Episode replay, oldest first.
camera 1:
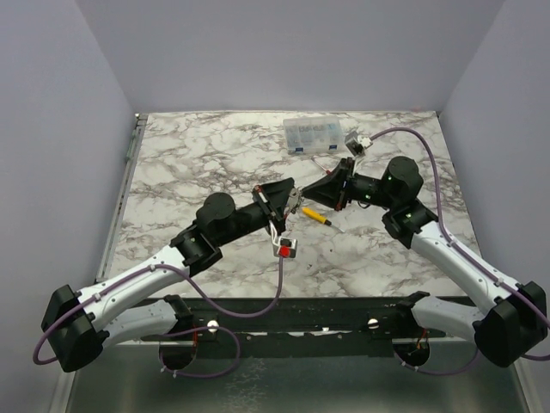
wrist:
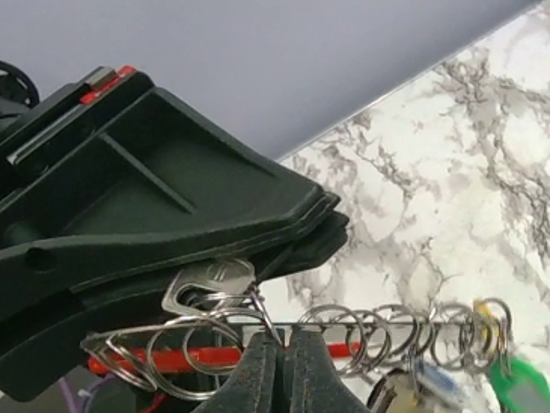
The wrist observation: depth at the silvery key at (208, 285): 15.3 cm.
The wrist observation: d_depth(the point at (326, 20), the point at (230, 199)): 57.6 cm.
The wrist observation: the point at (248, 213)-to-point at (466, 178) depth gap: 42.3 cm.
